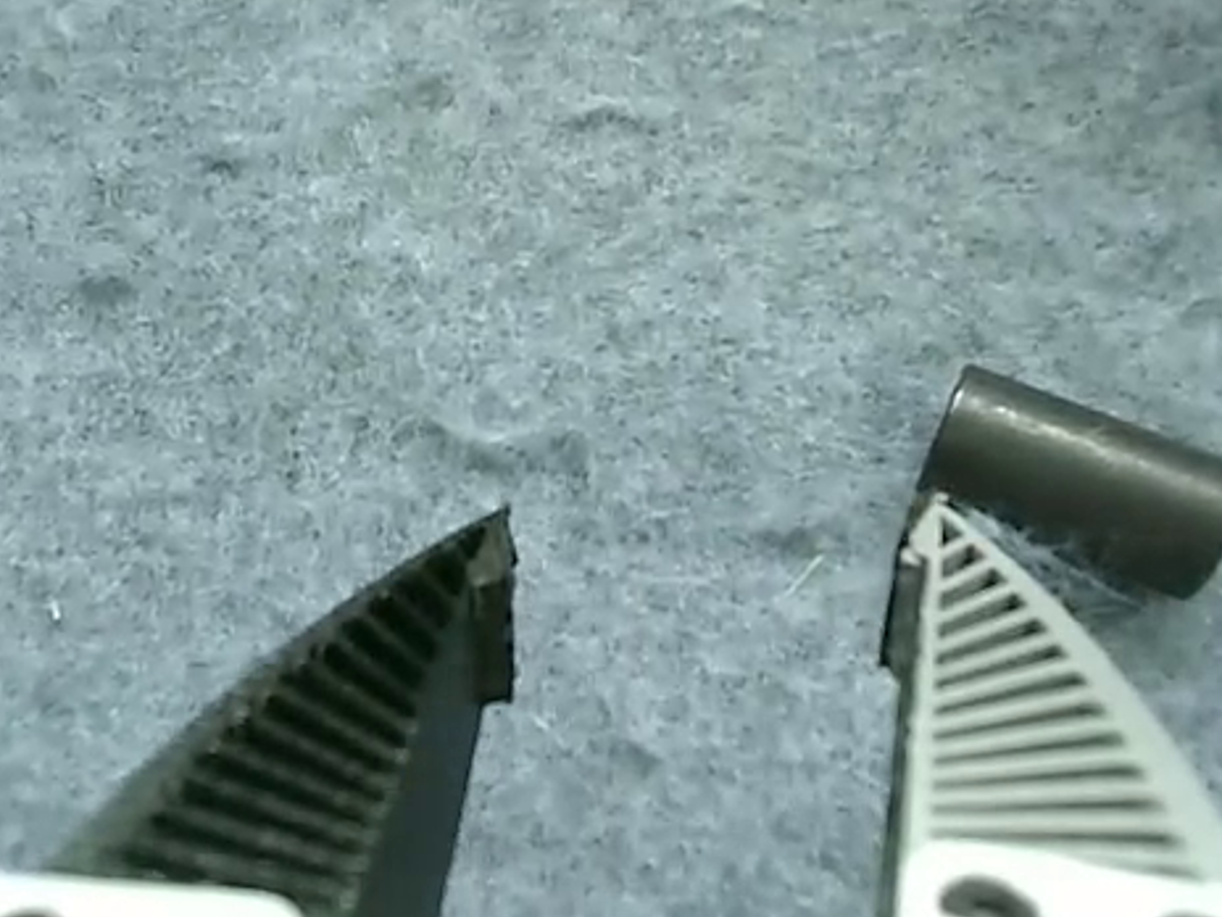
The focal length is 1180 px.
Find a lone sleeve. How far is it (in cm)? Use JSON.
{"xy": [1086, 480], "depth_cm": 14.1}
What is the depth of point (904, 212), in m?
0.17
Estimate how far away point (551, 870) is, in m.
0.16
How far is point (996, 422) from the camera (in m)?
0.14
